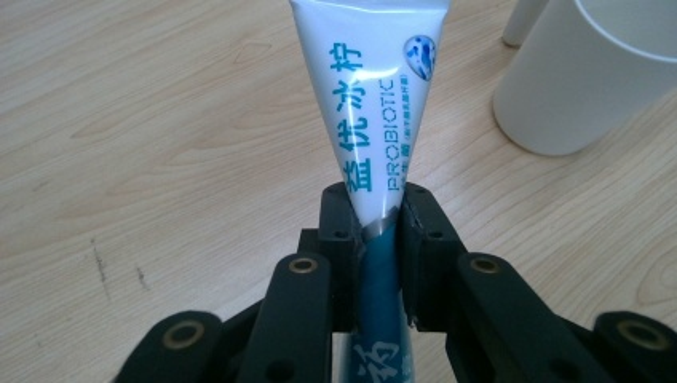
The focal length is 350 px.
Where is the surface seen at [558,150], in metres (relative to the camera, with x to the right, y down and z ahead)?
(0.140, -0.026, 0.220)

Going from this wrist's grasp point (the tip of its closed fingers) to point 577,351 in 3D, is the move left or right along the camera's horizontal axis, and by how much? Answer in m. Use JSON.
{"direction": "right", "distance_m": 0.024}

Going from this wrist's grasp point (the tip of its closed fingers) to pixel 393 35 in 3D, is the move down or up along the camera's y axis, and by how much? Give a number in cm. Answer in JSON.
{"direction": "up", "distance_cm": 4.2}

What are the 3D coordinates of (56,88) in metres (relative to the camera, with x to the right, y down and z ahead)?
(-0.211, -0.077, 0.257)

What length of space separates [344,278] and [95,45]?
0.999 ft

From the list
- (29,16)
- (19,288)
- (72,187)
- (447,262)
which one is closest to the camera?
(447,262)

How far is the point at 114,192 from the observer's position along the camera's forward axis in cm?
22.8

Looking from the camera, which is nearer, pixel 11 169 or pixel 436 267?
pixel 436 267

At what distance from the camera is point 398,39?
0.252 ft

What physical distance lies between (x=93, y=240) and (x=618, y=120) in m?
0.315

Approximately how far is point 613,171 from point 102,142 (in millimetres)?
346

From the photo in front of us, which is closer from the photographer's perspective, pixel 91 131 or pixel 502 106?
pixel 502 106

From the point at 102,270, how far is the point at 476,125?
25.9 cm

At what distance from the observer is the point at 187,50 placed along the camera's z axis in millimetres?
267

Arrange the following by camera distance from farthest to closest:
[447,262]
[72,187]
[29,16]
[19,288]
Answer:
[29,16]
[72,187]
[19,288]
[447,262]

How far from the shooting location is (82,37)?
0.899 feet

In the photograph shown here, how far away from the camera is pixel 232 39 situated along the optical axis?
27.0cm

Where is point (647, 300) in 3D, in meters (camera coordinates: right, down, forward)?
(0.176, 0.062, 0.196)

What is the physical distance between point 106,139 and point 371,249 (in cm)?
23.6

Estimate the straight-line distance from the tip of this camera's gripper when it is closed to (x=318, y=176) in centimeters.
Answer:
11.9

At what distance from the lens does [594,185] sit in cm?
22.1

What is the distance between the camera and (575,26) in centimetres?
14.7

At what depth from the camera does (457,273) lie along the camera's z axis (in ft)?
0.232

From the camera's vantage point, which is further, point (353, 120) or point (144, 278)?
point (144, 278)

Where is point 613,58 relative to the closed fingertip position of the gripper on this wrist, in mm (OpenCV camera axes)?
(108, -64, 33)

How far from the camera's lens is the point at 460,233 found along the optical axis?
0.699ft

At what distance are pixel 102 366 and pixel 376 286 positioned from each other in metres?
0.192
